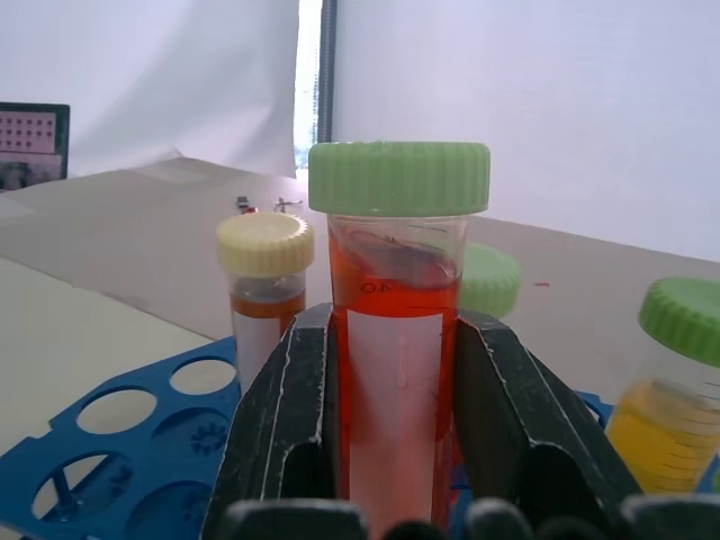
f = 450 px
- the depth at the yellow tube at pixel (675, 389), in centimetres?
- I'd estimate 12.7 centimetres.
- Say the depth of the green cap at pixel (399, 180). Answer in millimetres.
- I'd estimate 71 millimetres.
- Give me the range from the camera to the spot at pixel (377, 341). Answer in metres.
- I'd estimate 0.080 metres.
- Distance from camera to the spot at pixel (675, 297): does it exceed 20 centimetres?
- no
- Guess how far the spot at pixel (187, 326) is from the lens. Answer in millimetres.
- Around 313 millimetres.
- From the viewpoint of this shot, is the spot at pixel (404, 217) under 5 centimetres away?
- no
